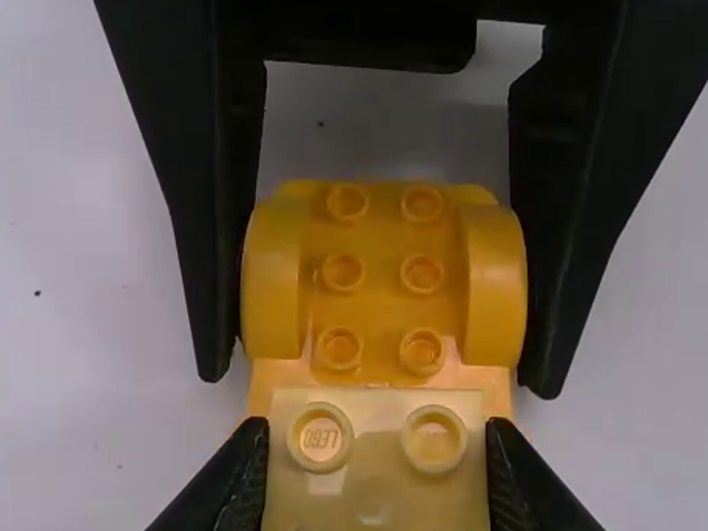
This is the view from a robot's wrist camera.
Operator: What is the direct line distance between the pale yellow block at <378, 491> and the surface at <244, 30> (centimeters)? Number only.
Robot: 8.3
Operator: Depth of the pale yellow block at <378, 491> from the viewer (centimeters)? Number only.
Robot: 9.2
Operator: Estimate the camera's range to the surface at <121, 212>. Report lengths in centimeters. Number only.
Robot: 16.0
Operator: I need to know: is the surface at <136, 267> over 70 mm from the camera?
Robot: Yep
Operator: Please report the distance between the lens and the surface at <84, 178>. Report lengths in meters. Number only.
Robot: 0.164
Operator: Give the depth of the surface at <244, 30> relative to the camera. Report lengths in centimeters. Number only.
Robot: 11.0
